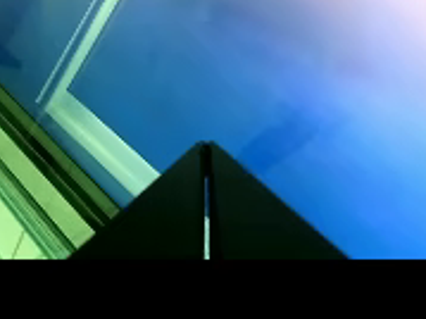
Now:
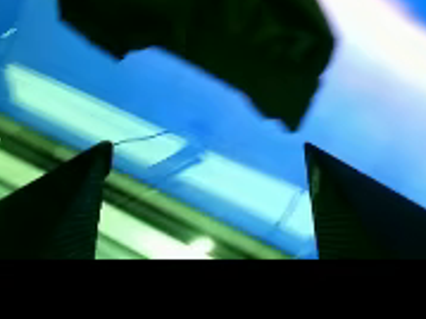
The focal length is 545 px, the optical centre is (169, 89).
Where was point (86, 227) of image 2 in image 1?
on the gripper
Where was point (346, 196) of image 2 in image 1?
on the gripper
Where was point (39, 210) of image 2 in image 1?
on the gripper
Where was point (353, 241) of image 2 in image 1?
on the gripper
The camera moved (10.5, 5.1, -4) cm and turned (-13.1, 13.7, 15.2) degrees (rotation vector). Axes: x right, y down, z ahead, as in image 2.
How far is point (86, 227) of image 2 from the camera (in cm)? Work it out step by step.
In image 1: it moves with the camera, so can't triangulate
Estimated depth ≈ 14.9 cm
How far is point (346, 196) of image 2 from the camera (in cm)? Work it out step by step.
In image 1: it moves with the camera, so can't triangulate
Estimated depth ≈ 13.8 cm
